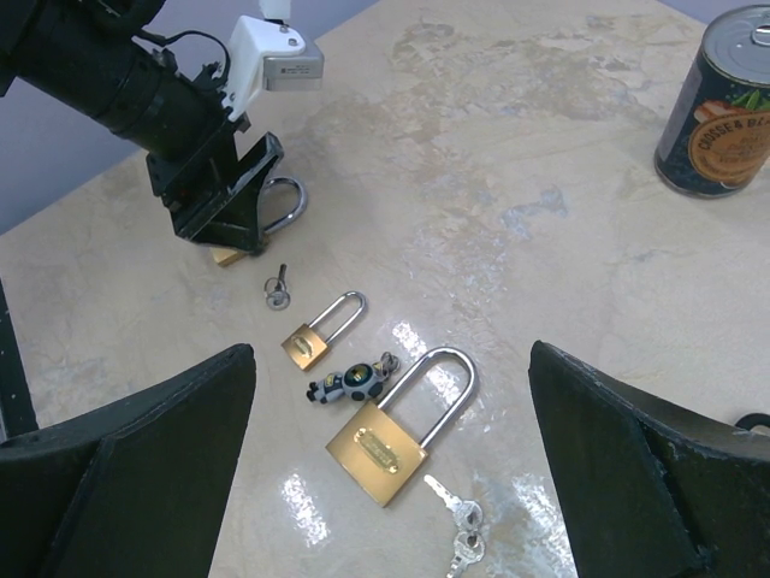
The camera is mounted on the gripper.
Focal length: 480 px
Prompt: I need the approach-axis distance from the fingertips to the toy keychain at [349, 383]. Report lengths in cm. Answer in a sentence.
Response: For the fingertips to be even with the toy keychain at [349, 383], the arm must advance 8.3cm.

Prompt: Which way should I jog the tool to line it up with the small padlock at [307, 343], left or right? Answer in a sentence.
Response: For alignment with the small padlock at [307, 343], the direction of travel is left.

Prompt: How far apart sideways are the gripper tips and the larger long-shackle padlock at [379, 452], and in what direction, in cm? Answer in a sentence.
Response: The lateral move that lines the hand up with the larger long-shackle padlock at [379, 452] is 0.9cm left.

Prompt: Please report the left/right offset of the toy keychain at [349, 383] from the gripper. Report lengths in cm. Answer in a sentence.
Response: The lateral shift required before the jaws line up with the toy keychain at [349, 383] is 3.0cm left.

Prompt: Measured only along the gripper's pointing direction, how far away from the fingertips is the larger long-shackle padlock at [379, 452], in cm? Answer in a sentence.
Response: Counting only the direction the gripper points, the larger long-shackle padlock at [379, 452] is ahead of the jaw tips by 3.9cm.

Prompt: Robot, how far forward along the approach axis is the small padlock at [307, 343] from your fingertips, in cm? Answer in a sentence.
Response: Measured along the approach axis, the fingertips are short of the small padlock at [307, 343] by 12.1cm.

